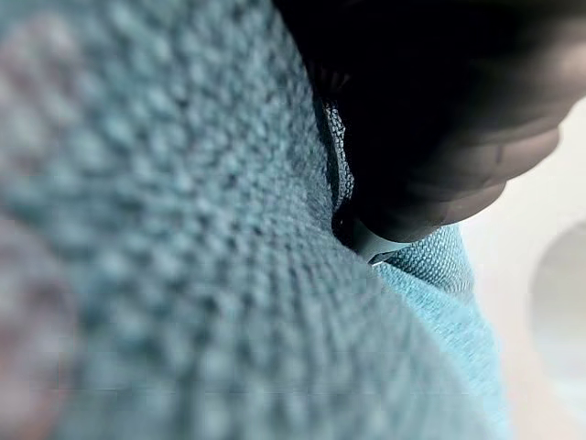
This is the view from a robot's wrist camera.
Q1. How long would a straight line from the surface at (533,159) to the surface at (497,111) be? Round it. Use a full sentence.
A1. As the crow flies, the surface at (533,159) to the surface at (497,111) is 2 cm.

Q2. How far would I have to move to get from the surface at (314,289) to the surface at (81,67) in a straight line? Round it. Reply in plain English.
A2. Straight-line distance, the surface at (314,289) to the surface at (81,67): 6 cm.

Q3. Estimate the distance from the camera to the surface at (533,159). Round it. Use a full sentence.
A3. From the lens, the surface at (533,159) is about 7 cm away.

